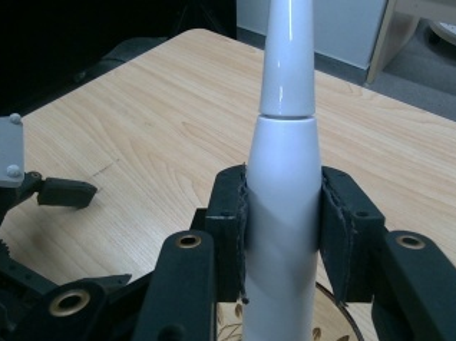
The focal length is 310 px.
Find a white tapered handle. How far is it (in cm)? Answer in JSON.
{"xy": [284, 143], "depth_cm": 8.5}
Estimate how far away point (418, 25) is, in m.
1.707
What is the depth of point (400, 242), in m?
0.069
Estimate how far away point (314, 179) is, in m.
0.089
